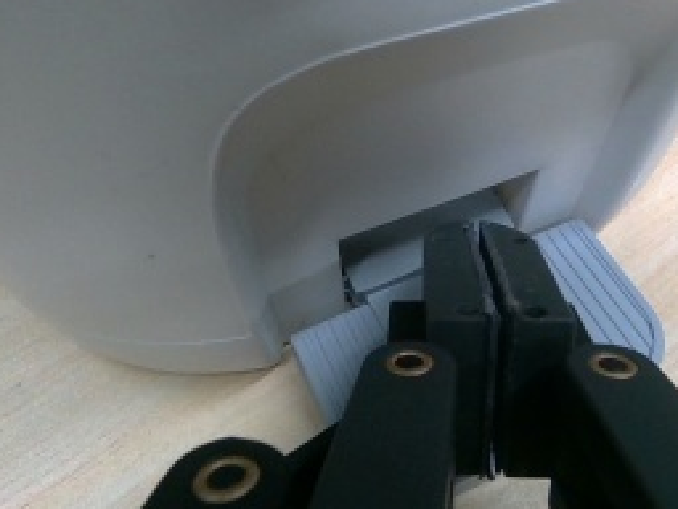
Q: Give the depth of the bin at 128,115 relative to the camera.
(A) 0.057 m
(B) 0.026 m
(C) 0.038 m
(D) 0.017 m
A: (A)
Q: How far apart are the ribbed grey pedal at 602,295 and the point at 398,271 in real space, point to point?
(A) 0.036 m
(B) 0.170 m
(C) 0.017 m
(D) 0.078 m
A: (A)
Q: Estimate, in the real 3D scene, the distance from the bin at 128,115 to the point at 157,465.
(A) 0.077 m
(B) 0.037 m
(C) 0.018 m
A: (A)
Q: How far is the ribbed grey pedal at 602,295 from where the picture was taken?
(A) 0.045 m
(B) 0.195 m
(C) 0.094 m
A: (C)
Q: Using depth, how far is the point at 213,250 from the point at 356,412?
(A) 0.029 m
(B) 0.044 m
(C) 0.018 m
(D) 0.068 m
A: (A)
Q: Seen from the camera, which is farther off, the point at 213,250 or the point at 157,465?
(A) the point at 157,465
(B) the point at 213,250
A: (A)
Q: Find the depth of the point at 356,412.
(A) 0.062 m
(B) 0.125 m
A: (A)
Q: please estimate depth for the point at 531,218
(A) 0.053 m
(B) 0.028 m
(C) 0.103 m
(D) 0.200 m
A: (C)
